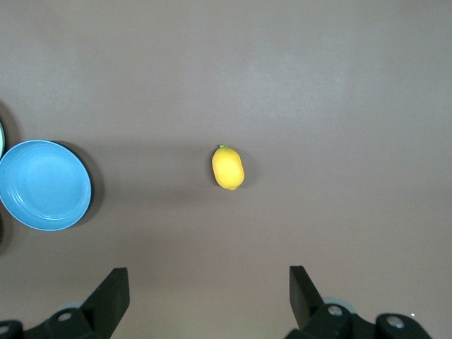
- Quick one: the lemon at (228,168) narrower than 5 in?
(A) Yes (B) No
- A
- If the blue plate at (44,186) were picked up and set down at the lemon at (228,168), which way would it have moved across the image: left or right?
(A) right (B) left
- A
